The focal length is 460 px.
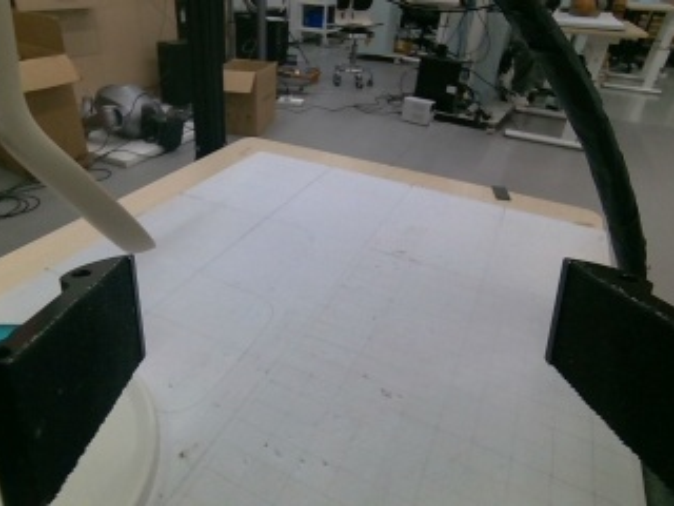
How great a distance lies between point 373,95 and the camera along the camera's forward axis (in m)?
3.677

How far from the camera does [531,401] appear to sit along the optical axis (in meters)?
0.345

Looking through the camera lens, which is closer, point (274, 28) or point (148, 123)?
point (148, 123)

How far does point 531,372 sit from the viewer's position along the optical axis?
1.221ft

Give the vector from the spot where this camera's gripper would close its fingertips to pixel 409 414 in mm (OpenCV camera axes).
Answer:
(50, 105, 210)

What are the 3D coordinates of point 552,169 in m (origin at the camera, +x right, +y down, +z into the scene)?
(1.185, -0.461, 2.621)

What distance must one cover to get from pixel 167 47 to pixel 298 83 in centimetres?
112.9

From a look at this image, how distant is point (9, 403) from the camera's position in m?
0.054

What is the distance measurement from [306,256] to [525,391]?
240 millimetres

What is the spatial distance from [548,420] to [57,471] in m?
0.340

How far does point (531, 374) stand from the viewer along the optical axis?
1.216ft

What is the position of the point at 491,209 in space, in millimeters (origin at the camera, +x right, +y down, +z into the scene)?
(204, -58, 627)

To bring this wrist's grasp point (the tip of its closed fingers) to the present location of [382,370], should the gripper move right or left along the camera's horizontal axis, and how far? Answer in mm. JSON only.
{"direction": "right", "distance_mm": 34}

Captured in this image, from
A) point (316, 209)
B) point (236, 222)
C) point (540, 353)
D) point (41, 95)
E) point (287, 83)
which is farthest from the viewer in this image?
point (287, 83)

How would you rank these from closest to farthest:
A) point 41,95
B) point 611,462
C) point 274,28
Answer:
point 611,462 < point 41,95 < point 274,28

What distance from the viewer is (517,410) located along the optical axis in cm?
33.7

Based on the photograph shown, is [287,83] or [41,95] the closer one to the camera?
[41,95]

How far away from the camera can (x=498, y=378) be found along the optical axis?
0.362 m

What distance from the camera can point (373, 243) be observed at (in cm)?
51.8

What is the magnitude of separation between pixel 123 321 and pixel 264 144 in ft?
2.538

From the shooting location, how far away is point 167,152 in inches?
92.70

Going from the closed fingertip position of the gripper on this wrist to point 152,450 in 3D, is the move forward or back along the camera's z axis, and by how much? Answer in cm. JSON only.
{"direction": "forward", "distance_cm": 15.4}

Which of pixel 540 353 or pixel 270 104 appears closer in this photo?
pixel 540 353

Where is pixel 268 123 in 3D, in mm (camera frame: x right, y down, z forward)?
(-433, -812, 2836)

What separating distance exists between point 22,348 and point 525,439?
1.079ft

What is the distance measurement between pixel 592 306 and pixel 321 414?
0.264 m

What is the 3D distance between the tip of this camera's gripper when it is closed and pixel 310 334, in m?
0.277
